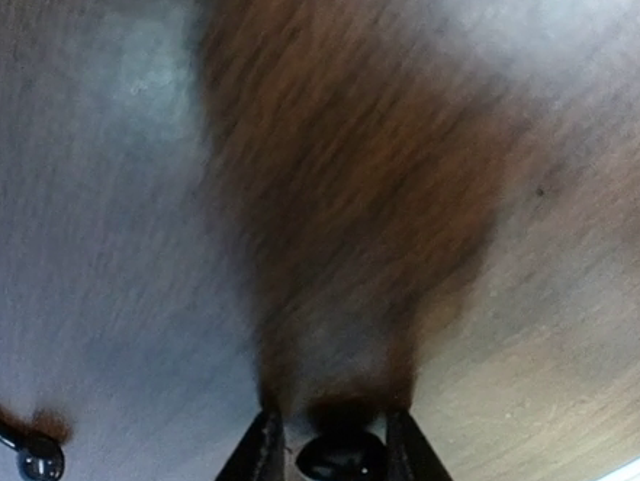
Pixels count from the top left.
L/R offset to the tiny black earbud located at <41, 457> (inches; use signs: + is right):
-3.3
